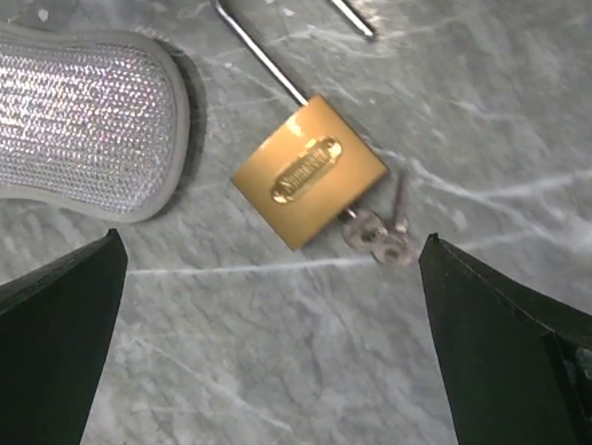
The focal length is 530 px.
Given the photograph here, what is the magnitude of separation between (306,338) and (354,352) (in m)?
0.024

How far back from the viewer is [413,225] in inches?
9.40

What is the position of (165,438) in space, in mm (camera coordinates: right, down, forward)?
(-70, 116, 288)

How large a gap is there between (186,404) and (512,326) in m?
0.226

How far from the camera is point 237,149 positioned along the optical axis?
25.1 cm

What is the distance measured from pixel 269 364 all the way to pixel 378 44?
0.530 feet

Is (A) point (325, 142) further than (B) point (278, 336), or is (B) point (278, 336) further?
(B) point (278, 336)

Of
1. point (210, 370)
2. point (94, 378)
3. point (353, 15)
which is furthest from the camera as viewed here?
point (210, 370)

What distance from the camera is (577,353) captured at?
0.074 metres

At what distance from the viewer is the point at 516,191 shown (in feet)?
0.743

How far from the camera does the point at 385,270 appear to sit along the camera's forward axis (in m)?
0.245

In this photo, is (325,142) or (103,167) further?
(103,167)

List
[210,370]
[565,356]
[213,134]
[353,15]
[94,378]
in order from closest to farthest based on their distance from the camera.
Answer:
[565,356] < [94,378] < [353,15] < [213,134] < [210,370]

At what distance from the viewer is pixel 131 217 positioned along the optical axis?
0.851ft

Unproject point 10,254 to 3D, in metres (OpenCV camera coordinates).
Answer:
(-0.159, 0.018, 0.291)

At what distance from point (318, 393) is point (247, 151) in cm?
12.3

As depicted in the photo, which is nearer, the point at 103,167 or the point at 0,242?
the point at 103,167

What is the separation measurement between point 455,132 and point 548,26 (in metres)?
0.057

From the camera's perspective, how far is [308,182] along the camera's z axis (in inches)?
9.04

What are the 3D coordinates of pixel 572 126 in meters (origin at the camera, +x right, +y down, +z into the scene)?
(0.115, -0.040, 0.217)

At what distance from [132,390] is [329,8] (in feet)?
0.724

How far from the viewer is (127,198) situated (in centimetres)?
25.4

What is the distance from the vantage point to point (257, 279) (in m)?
0.260
